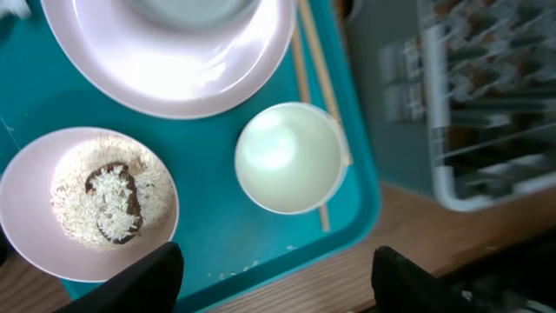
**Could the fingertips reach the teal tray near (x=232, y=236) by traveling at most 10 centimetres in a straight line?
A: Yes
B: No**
B

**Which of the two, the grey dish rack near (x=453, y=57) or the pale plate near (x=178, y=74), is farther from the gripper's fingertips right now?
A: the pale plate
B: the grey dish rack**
B

